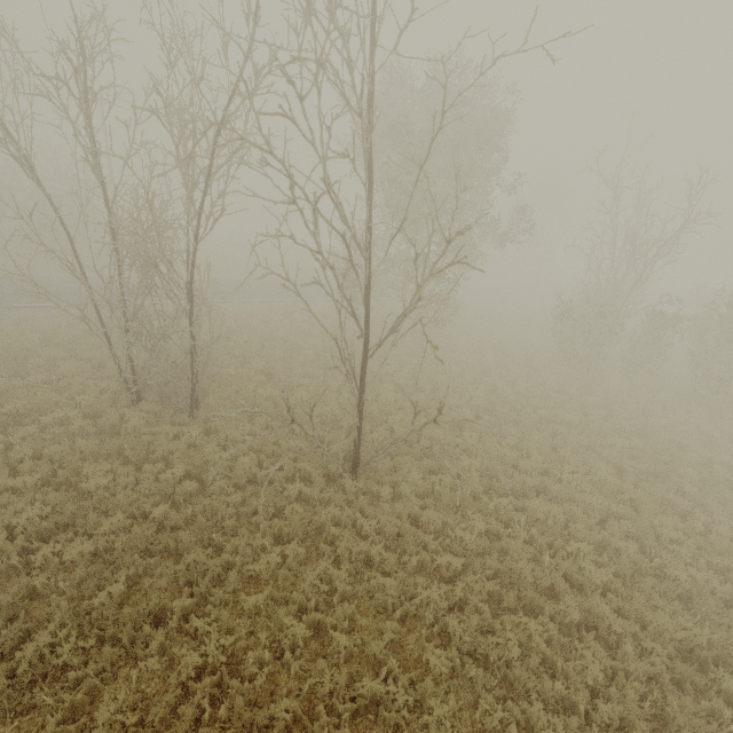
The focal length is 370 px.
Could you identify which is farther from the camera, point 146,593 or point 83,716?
point 146,593

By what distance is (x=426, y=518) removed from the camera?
29.0 ft

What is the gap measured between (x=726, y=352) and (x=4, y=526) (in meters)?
26.6

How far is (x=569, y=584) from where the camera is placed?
26.5 feet

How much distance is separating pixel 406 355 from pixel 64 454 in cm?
1386

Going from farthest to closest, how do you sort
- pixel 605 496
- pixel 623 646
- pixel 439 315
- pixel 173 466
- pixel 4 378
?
pixel 439 315 → pixel 4 378 → pixel 605 496 → pixel 173 466 → pixel 623 646

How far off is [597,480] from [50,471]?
1484cm

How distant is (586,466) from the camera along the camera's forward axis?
1177cm

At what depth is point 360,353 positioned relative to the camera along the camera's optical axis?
18312 millimetres

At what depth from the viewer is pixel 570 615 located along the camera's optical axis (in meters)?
7.02

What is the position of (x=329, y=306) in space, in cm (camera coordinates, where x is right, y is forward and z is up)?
(-248, 2441, 400)

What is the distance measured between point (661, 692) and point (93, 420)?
14508 mm

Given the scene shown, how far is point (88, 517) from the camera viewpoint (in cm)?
755

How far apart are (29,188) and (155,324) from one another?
18866mm

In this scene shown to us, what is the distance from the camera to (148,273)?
31.0 feet

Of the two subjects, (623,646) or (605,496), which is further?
(605,496)

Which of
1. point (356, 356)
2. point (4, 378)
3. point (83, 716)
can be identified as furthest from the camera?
point (356, 356)

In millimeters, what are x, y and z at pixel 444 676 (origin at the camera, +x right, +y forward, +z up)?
(1277, 5965, -5042)

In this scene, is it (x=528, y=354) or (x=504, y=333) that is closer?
(x=528, y=354)

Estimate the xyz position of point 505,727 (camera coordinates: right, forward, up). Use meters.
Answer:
(2.12, 5.58, -5.50)

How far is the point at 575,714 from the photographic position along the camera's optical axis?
19.2 feet

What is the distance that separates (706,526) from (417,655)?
9.56 m
